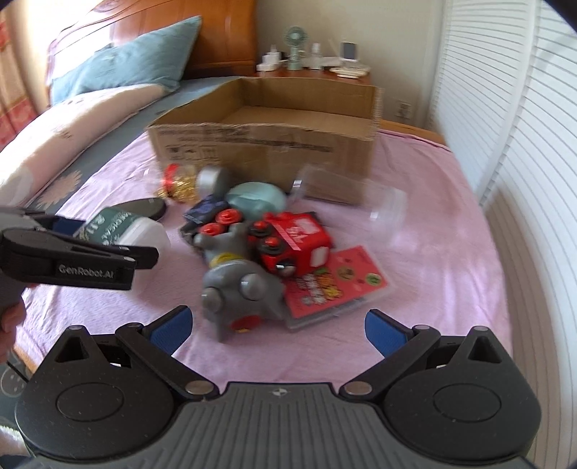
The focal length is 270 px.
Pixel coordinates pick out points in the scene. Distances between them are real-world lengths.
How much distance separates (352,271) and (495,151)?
554 mm

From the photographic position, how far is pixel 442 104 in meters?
0.89

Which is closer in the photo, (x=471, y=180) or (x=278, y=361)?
(x=278, y=361)

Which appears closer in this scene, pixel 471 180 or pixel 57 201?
pixel 57 201

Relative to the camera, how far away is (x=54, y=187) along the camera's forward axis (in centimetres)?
49.7

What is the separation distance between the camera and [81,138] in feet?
1.87

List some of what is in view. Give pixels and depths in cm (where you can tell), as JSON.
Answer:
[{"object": "grey elephant toy", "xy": [238, 285], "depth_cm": 16.6}, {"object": "clear plastic cup", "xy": [350, 198]}, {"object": "red toy truck", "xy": [292, 245], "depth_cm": 18.2}, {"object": "red card pack", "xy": [339, 281], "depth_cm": 19.6}]

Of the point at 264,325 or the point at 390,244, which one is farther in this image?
the point at 390,244

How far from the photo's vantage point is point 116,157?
38.3 cm

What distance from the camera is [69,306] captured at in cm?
19.4

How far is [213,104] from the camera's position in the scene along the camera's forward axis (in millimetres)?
369

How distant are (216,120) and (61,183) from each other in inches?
18.63

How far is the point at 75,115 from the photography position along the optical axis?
1.884ft

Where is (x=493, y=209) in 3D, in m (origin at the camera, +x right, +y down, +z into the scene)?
(0.482, -0.086, 0.459)

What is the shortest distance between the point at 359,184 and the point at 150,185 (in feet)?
0.83

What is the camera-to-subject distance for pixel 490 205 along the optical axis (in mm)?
473

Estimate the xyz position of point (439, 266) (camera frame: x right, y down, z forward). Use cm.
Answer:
(14.4, 1.7, 21.2)

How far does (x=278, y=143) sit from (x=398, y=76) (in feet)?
3.94
